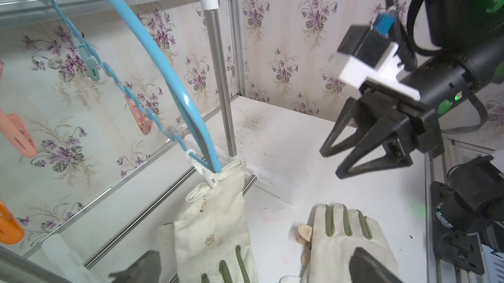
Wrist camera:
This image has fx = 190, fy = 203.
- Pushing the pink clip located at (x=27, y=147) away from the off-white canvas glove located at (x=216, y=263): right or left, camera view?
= left
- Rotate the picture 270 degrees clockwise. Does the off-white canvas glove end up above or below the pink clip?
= above
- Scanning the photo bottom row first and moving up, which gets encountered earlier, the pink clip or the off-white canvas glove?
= the off-white canvas glove
